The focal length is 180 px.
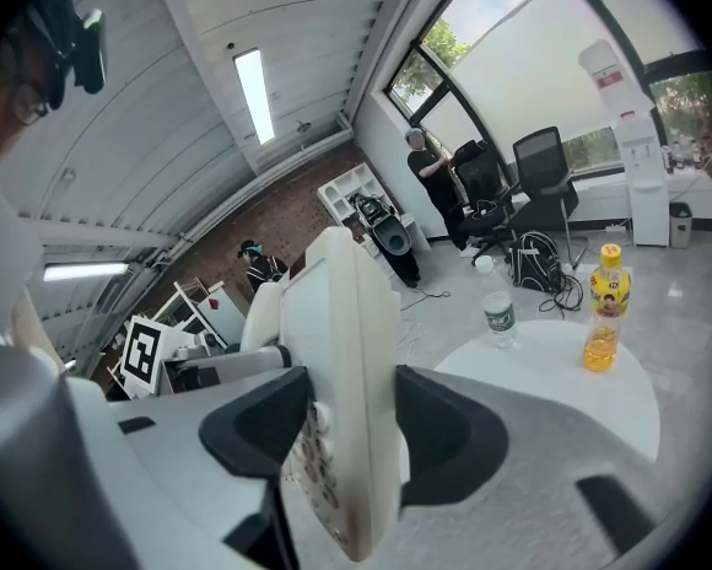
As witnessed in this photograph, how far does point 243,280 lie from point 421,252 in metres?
3.161

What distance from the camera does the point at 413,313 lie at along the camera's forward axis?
1.884 metres

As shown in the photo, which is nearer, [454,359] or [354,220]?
[454,359]

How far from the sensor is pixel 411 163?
187.0 centimetres

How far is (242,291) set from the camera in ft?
9.571

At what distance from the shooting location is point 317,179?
3.037 metres

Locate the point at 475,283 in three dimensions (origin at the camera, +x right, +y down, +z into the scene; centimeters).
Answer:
(115.2, -1.1, 162.2)

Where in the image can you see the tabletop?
(544, 360)

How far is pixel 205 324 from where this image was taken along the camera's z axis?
2211 mm

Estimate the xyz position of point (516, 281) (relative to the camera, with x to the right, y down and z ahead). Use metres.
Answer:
(1.238, -0.013, 1.189)

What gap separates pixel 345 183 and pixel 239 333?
9.716 feet

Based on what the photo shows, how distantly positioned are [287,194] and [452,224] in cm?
267.9

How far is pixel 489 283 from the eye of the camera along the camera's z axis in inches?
12.23

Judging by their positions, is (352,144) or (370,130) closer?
(370,130)

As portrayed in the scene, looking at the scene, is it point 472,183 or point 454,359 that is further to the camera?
point 472,183

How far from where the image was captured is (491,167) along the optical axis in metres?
1.446

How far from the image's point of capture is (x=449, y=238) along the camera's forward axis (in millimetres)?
2895

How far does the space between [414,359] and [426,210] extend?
98.83 inches
